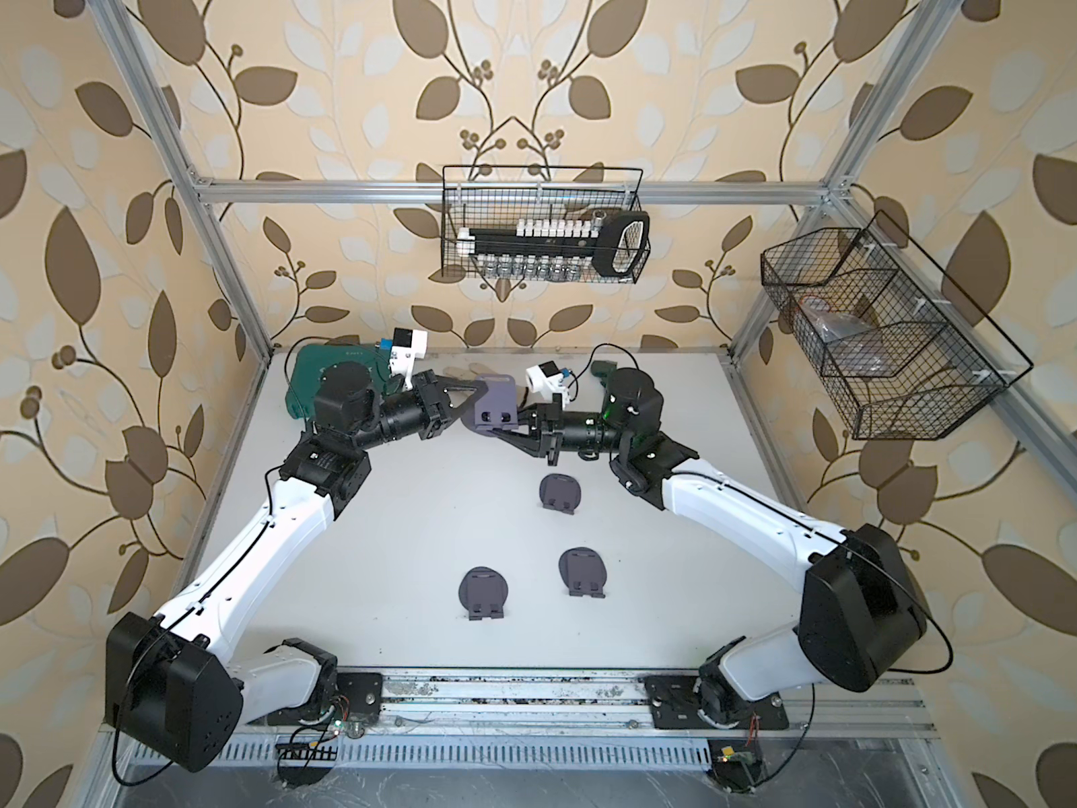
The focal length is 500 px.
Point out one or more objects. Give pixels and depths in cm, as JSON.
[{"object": "socket set in basket", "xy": [613, 243], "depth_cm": 84.0}, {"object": "grey phone stand", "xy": [482, 592], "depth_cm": 85.5}, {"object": "aluminium front rail", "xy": [408, 705], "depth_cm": 77.1}, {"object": "plastic bag in basket", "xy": [855, 346], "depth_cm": 71.3}, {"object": "grey phone stand", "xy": [581, 569], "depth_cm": 88.0}]
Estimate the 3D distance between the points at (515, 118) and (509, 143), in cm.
4.2
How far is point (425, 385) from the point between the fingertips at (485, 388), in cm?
10.2
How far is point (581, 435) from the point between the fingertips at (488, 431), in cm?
13.0
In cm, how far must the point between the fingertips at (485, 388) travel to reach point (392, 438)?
14.7
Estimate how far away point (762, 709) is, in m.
0.746
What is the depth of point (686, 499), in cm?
57.4
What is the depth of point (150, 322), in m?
0.842
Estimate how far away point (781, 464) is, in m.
1.076
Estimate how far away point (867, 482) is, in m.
0.874
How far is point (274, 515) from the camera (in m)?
0.503
